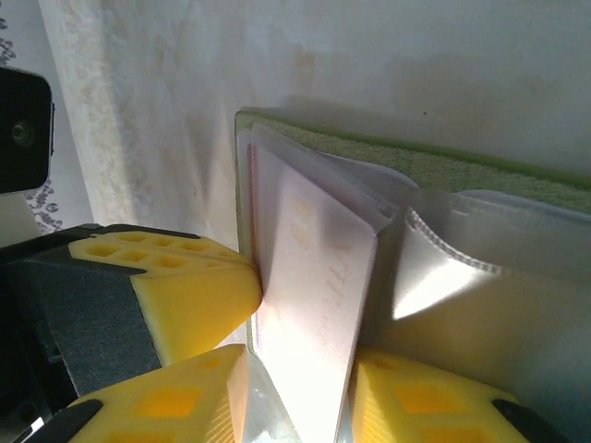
camera range to pixel column 371, row 258 - 2.9 in
pixel column 154, row 211 z-depth - 9.6 in
pixel column 214, row 168 range from camera - 6.1 in
pixel column 360, row 377 distance from lens - 3.0 in
pixel column 88, row 329 z-depth - 4.2 in
